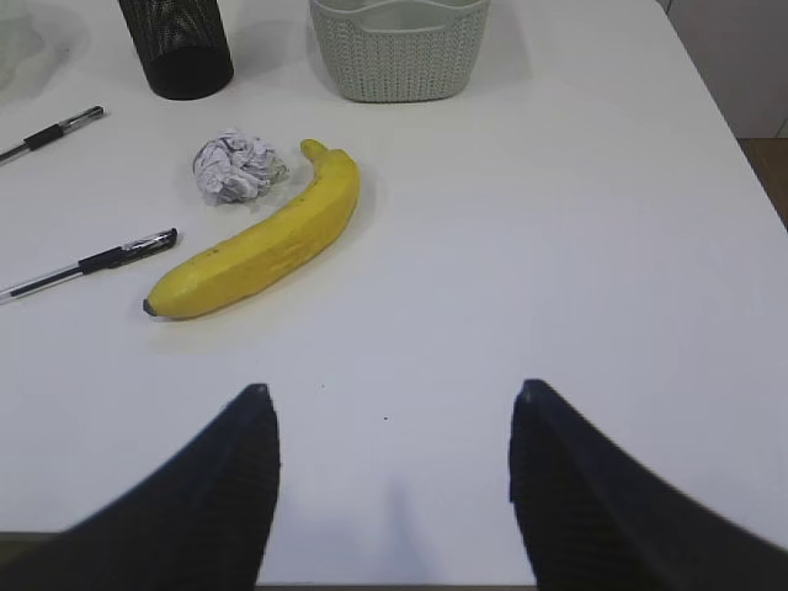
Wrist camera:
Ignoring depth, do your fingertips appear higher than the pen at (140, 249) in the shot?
no

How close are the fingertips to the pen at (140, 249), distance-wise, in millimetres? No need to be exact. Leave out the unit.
362

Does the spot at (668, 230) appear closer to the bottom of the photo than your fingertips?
no

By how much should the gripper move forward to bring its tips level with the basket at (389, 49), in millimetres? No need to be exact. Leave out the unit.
425

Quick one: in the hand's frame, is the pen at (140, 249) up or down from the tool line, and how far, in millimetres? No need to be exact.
down by 91

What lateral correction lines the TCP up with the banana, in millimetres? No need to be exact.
left by 86

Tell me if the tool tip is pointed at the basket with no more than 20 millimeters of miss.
no

